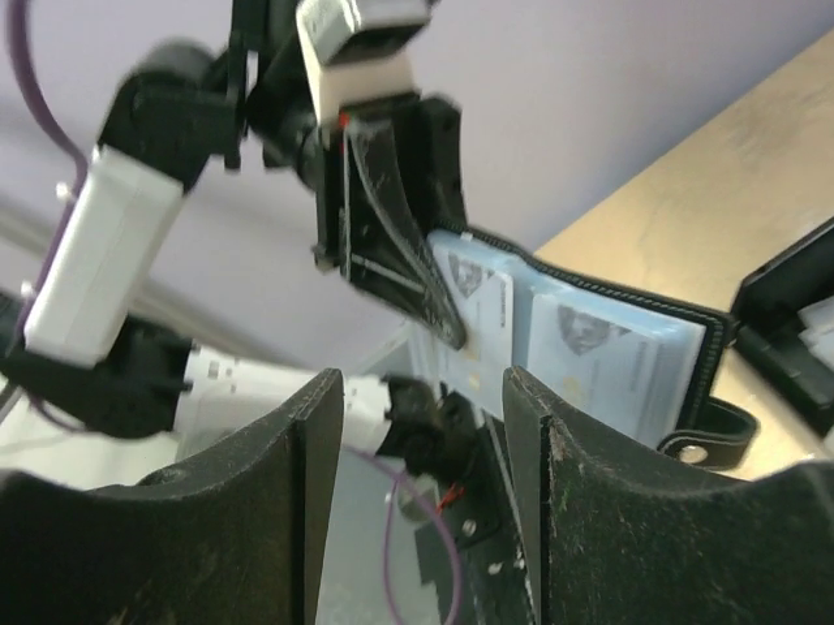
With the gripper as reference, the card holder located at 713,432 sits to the right.
